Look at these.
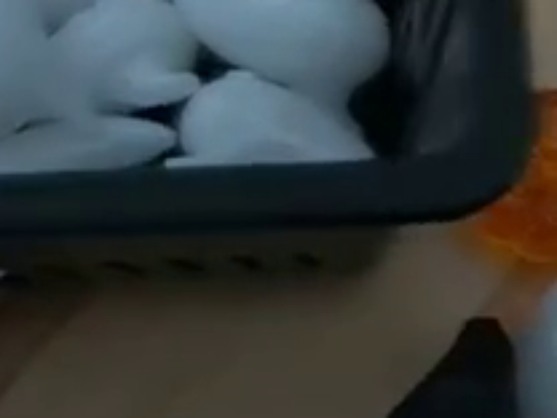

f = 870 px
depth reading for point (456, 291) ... 0.102m
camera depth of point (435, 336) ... 0.101m
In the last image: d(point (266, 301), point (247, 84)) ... 0.026m
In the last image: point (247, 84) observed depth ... 0.107m
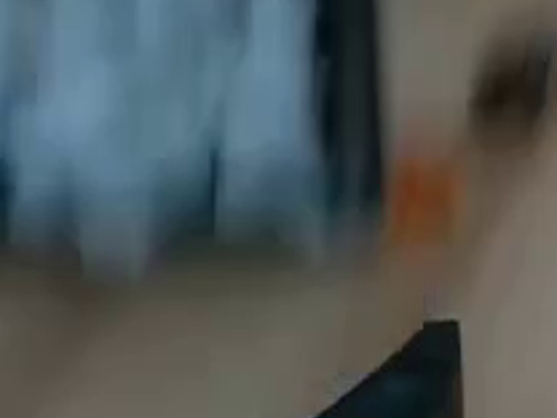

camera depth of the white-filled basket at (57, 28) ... 0.237m
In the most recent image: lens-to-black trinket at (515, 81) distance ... 0.232m
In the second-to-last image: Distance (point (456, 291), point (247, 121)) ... 0.031m
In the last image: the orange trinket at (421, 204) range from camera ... 0.225m
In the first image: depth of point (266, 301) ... 0.106m
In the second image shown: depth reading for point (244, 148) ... 0.223m
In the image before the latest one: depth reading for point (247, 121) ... 0.104m
